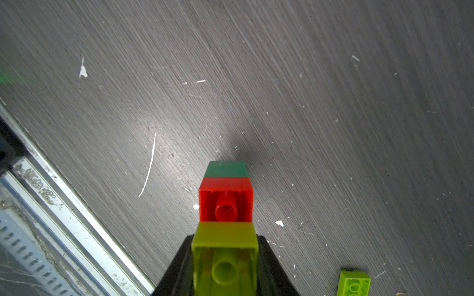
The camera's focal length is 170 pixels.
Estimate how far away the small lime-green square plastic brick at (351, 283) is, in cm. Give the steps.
True size ≈ 3.7 cm
Opposite edges: (339, 282), (369, 285)
Size in pixels = sqrt((369 - 339)^2 + (285 - 282)^2) = 30 px
Distance = focal length * true size / size in pixels = 170 * 3.7 / 30 = 21.0 cm
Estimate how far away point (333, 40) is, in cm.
16.9
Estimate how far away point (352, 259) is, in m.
0.216
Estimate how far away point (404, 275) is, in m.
0.219
